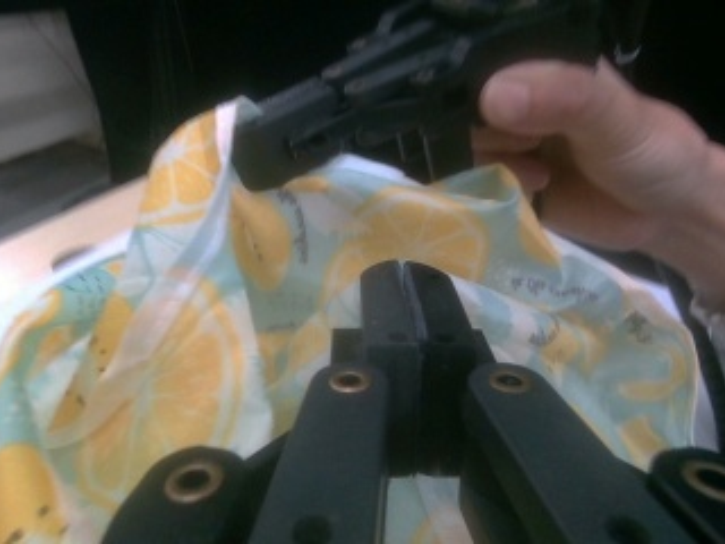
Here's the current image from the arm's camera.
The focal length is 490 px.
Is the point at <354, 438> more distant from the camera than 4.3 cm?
Yep

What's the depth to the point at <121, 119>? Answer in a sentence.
The camera sees the point at <121, 119> at a depth of 154.1 cm.

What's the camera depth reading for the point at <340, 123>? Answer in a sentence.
From where the picture was taken, the point at <340, 123> is about 16.2 cm away.

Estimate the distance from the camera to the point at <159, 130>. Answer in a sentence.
The point at <159, 130> sits 151.3 cm from the camera.

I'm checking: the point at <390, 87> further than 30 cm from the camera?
Nope

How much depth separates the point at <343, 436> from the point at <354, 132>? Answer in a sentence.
From the viewpoint, the point at <354, 132> is farther than the point at <343, 436> by approximately 10.2 cm.

